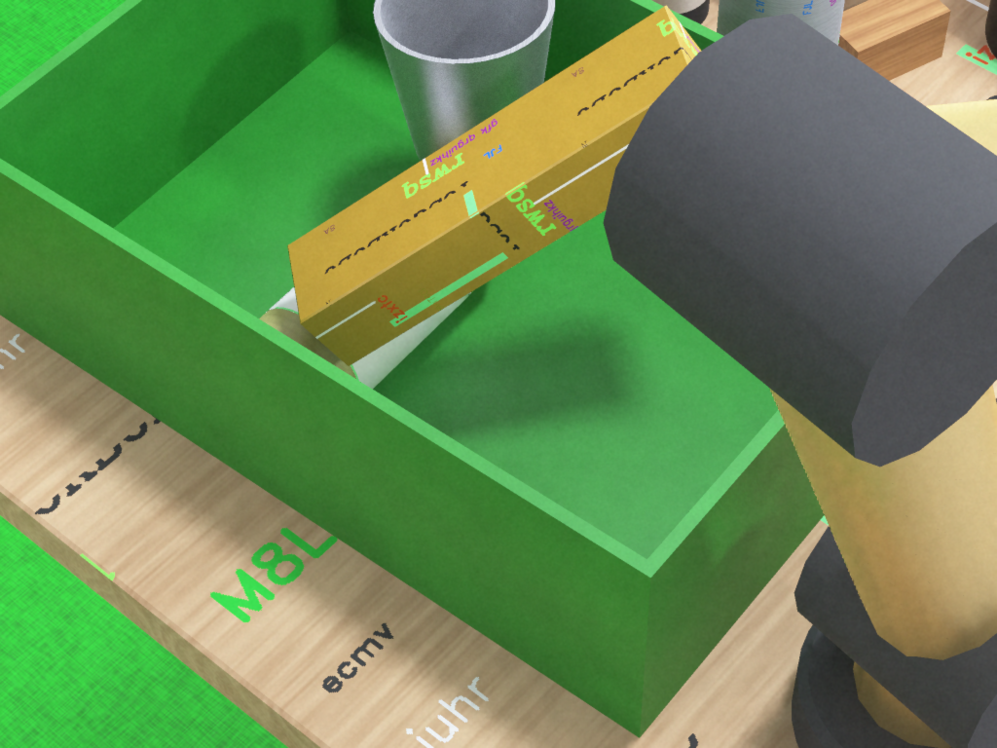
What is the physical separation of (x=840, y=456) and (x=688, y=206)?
113 millimetres

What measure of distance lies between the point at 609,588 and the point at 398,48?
276mm

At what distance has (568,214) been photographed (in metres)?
0.88

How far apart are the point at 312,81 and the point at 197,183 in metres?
0.09

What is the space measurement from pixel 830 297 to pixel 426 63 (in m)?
0.47

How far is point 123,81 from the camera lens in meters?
1.01

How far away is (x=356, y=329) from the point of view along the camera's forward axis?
0.91 metres

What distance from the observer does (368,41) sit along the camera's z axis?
1143 mm

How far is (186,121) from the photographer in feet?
3.50

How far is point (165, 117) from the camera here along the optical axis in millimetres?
1051

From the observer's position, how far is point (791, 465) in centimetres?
86.5

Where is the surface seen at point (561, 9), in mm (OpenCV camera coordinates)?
(30, -175, 1022)

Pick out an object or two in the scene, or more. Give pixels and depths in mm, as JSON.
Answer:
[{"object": "block", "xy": [895, 34], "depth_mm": 1096}]

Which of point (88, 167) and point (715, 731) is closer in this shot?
point (715, 731)

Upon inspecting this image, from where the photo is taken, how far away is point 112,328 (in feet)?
3.13

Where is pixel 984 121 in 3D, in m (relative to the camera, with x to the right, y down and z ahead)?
(0.128, -0.067, 0.562)

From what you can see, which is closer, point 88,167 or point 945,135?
point 945,135

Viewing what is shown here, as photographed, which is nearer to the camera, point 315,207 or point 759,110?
point 759,110
